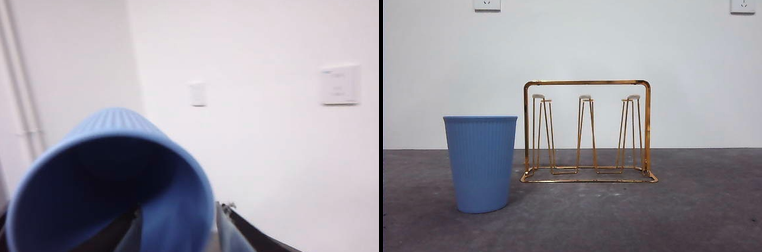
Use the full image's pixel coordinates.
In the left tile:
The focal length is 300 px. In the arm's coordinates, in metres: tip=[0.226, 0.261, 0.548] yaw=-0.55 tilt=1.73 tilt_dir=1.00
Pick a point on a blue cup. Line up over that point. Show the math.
Blue cup: at (110, 194)
Going straight down, the gripper lands at: (184, 211)
Offset right in the image ≈ -0.046 m
Offset up in the image ≈ 0.050 m
Image right, in the arm's axes = (cos(yaw), sin(yaw)) = (cos(-0.55), sin(-0.55)) = (0.853, -0.523)
Image up, in the arm's axes = (-sin(yaw), cos(yaw)) = (0.523, 0.853)
Move = offset right × image right + offset up × image up = -0.046 × (0.853, -0.523) + 0.050 × (0.523, 0.853) = (-0.013, 0.067) m
Target = tip + move = (0.226, 0.261) + (-0.013, 0.067) = (0.213, 0.328) m
Length of the move = √((-0.013)² + 0.067²) = 0.068 m
Lined up before moving (within 0.02 m)? 0.068 ≥ 0.02, so no
